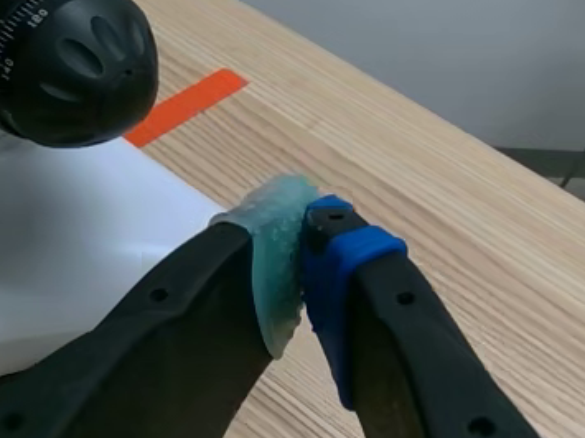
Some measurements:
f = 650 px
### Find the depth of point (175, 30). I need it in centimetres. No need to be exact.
43 centimetres or so.

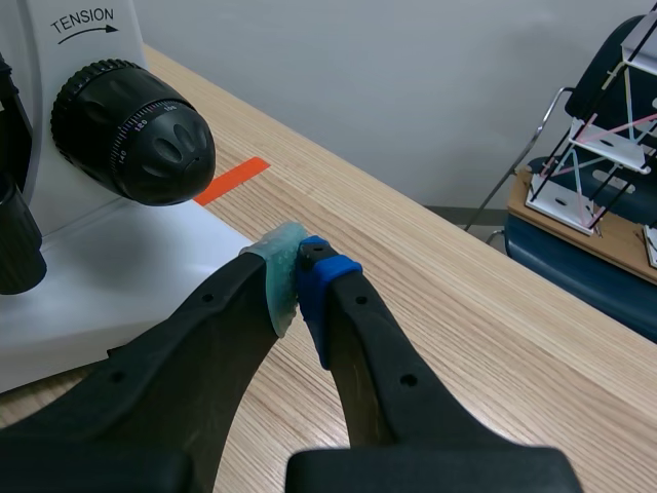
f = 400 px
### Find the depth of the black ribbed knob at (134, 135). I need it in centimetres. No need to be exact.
16 centimetres or so.

